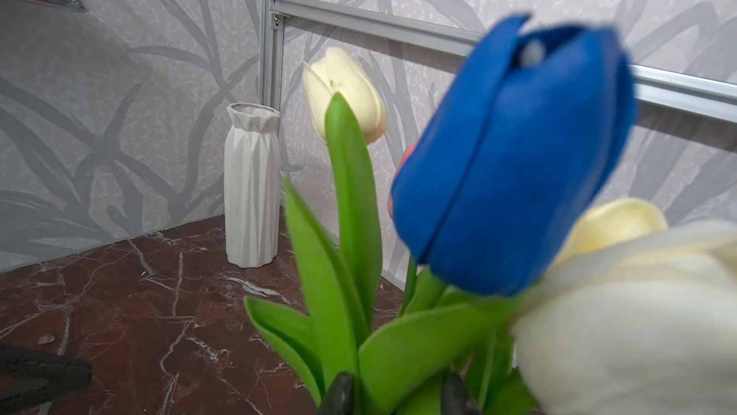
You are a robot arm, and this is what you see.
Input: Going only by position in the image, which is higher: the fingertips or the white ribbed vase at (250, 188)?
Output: the white ribbed vase at (250, 188)
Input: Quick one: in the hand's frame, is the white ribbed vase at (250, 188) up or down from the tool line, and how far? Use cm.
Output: 9.6 cm down
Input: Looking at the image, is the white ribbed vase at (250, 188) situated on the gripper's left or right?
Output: left
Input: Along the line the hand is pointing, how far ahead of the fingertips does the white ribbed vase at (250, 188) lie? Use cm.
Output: 36.8 cm
